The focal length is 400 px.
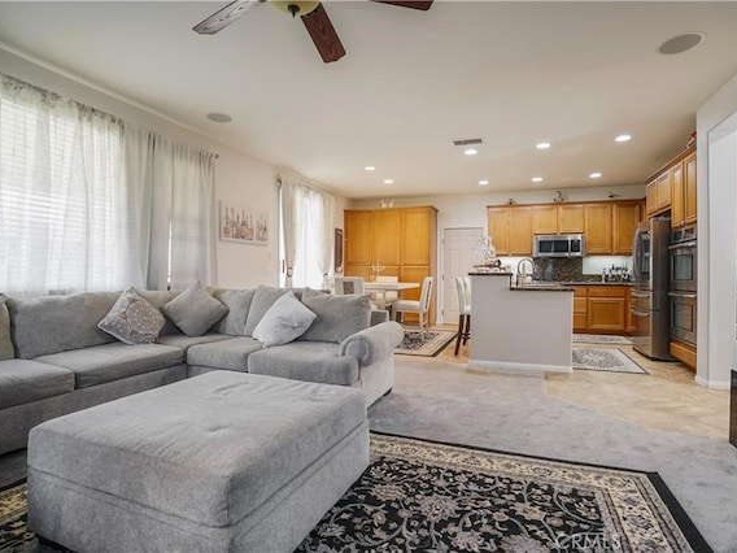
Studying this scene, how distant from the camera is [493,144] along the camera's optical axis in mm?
4814

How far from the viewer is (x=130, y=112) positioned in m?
3.75

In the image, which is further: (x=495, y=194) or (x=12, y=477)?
(x=495, y=194)

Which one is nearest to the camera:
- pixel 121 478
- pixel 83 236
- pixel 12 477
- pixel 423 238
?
pixel 121 478

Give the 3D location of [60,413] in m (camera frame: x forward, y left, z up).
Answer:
(2.36, 1.81, -0.81)

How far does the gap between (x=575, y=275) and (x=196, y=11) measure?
281 inches

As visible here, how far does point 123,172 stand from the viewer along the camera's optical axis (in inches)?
144

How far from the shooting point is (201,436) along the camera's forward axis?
140 centimetres

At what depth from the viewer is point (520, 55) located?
110 inches

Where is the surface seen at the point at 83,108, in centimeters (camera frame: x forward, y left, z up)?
(334, 237, 140)

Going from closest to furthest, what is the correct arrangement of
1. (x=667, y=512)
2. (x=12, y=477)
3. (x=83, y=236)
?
(x=667, y=512) < (x=12, y=477) < (x=83, y=236)

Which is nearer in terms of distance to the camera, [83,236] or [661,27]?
[661,27]

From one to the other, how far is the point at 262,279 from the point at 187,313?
2.02m

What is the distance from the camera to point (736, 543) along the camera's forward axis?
151 cm

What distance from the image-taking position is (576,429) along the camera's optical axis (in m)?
2.63

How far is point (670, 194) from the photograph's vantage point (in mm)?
4476

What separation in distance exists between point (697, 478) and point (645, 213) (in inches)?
201

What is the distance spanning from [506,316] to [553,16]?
279 cm

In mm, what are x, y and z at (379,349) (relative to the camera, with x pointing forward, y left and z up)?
(2882, -83, -534)

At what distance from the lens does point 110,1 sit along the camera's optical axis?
2.31 m

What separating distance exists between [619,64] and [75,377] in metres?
4.29

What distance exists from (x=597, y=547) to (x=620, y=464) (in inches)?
32.8

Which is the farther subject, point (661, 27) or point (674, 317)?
point (674, 317)
